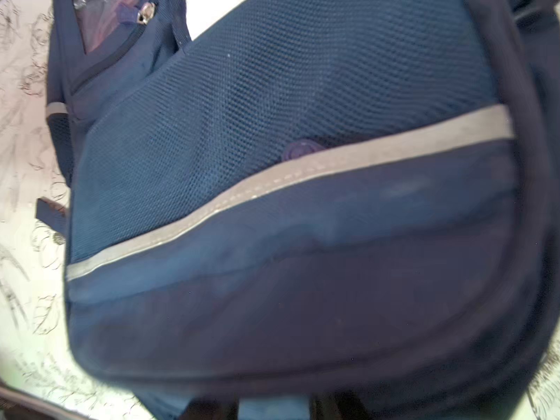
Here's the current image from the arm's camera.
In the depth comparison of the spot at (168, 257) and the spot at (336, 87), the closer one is the spot at (336, 87).
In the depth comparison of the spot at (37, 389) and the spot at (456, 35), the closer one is the spot at (456, 35).
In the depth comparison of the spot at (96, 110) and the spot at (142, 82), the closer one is the spot at (142, 82).
